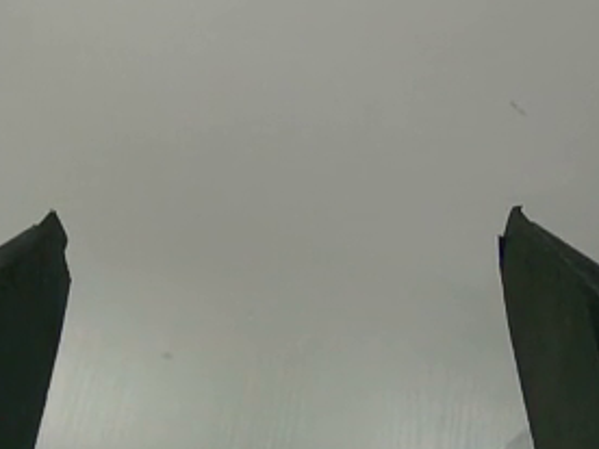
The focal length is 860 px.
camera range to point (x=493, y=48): 0.598 m.
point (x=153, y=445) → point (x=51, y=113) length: 0.233 m.
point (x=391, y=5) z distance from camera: 0.611 m.
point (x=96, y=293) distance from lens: 0.547 m.
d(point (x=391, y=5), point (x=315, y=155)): 0.132 m.
